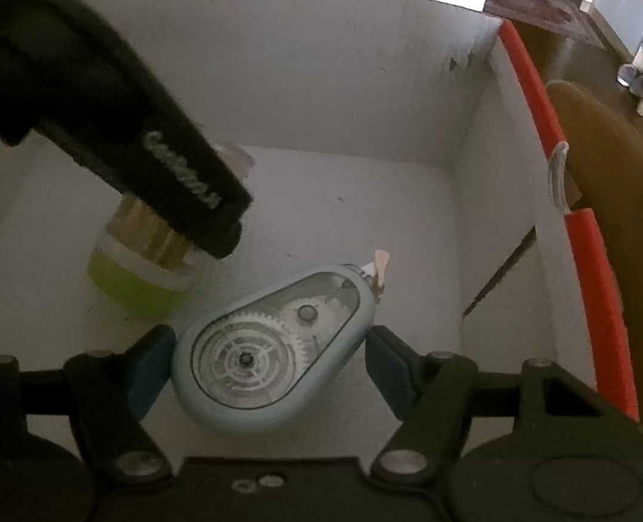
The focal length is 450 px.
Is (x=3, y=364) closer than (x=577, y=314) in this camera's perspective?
Yes

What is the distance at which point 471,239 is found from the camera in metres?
0.215

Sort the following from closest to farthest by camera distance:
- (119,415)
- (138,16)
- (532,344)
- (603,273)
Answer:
(119,415) → (603,273) → (532,344) → (138,16)

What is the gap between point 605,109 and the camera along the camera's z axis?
0.942 feet

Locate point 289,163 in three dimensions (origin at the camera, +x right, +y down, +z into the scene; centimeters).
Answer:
(-1.8, -5.6, 25.3)

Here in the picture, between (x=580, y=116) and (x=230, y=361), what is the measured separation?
33.2 centimetres

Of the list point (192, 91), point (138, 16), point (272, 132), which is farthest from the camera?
point (272, 132)

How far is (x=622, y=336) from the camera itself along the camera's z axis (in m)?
0.098

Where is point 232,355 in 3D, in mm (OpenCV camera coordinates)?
(-25, 27, 123)

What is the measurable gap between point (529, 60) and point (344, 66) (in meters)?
0.094

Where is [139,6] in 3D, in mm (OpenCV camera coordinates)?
(-87, -125, 181)

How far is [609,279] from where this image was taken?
107mm

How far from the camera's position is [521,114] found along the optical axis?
16.0cm

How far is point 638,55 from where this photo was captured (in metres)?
1.663

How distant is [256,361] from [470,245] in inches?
5.35

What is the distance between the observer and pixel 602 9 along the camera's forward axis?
1924mm

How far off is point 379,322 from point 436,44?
0.446 ft

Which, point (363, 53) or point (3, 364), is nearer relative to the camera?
point (3, 364)

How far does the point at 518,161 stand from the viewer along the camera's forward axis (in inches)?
6.52

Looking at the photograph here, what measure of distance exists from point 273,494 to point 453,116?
221mm

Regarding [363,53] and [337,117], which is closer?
[363,53]

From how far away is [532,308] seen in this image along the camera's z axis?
0.145 m

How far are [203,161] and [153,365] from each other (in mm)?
55
